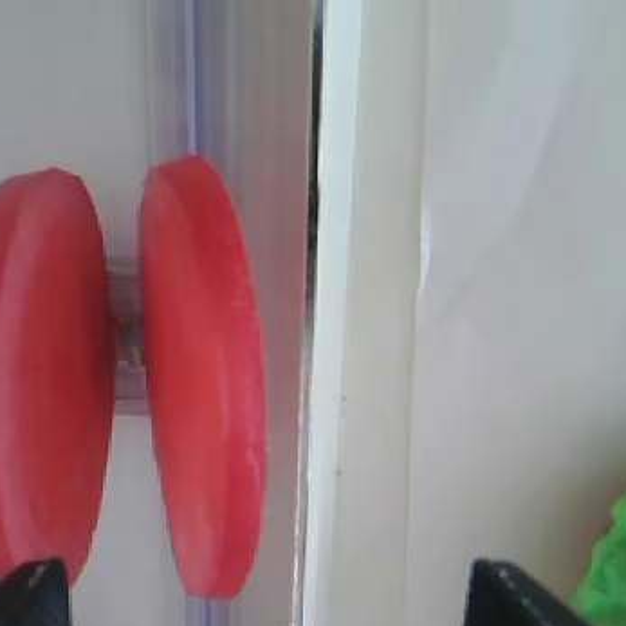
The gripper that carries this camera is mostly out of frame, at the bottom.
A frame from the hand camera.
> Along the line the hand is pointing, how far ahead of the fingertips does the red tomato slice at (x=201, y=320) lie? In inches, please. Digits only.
1.1
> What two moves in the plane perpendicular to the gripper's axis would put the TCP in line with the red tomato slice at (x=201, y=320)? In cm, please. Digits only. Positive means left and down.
(1.0, -3.1)
